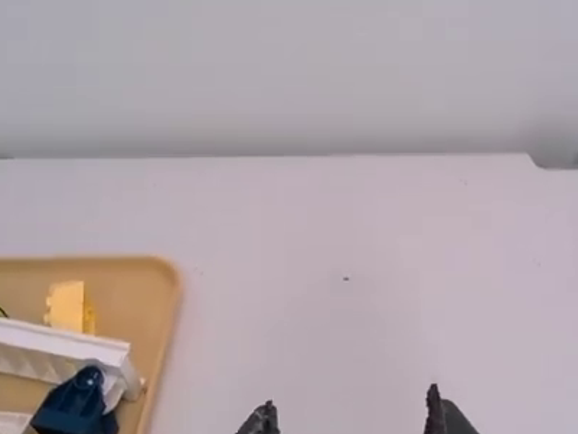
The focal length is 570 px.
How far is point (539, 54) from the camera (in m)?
0.532
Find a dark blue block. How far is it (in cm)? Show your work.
Location: (68, 418)
Edge pixels: (49, 394), (117, 428)
Size in pixels = √((117 - 49)² + (428 - 394)²) = 76 px
Actual size ≈ 4.1 cm
Distance from the camera = focal length × actual size / size in pixels = 570 × 4.1 / 76 = 30.8 cm
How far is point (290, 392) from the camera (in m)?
0.342
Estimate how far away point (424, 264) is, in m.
0.437
